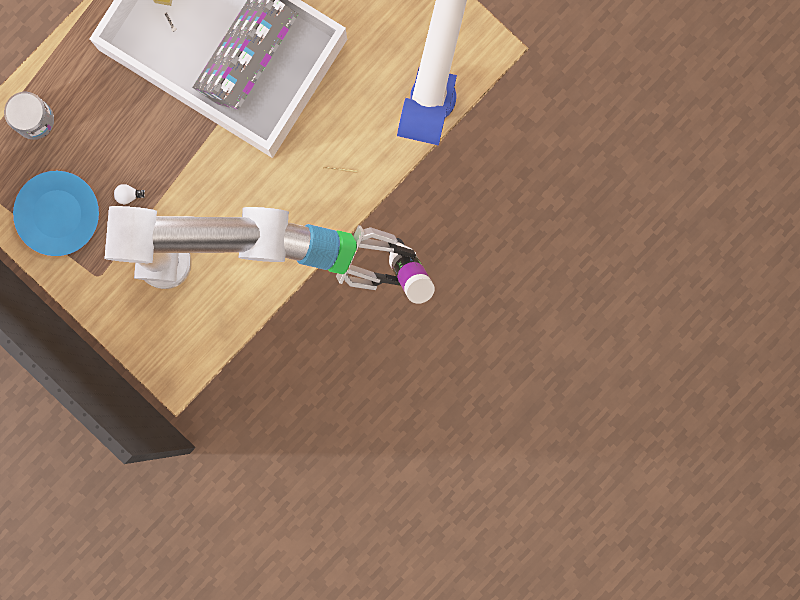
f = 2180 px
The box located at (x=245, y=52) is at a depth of 3.9 metres.
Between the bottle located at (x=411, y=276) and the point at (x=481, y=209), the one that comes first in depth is the bottle located at (x=411, y=276).
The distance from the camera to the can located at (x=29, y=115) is 3.9 metres.
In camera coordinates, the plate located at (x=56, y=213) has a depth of 4.0 metres.
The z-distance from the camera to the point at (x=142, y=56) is 4.0 metres.
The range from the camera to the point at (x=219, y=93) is 3.9 metres.
